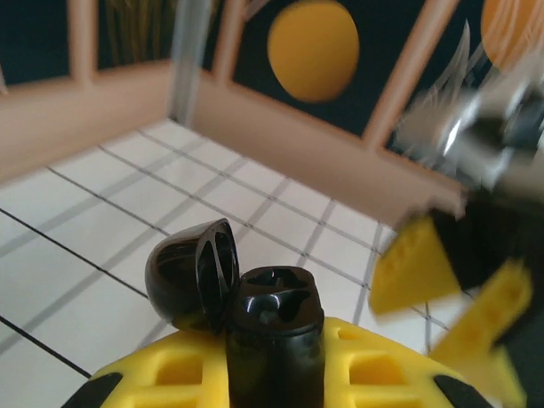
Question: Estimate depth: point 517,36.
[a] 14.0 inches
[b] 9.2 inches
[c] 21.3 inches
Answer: c

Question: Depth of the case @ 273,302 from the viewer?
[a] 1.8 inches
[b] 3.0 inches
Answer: b

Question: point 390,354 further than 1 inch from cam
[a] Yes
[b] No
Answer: a

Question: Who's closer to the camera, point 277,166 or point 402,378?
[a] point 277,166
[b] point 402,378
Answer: b

